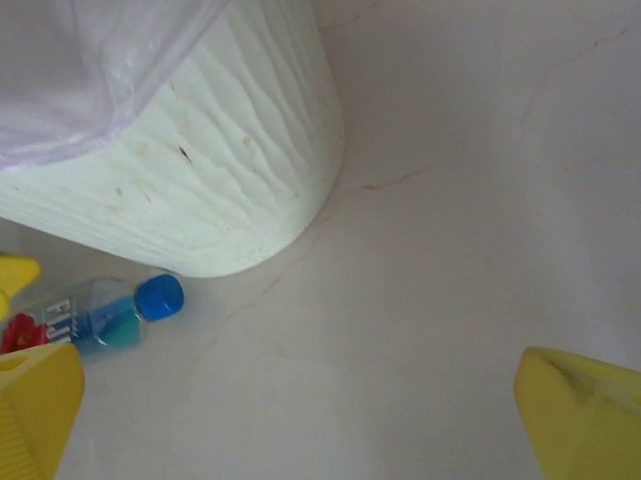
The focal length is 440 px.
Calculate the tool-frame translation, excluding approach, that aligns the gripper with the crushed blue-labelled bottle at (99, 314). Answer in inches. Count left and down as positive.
[6.1, 6.0]
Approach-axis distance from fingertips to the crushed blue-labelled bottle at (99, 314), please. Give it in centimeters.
19.8
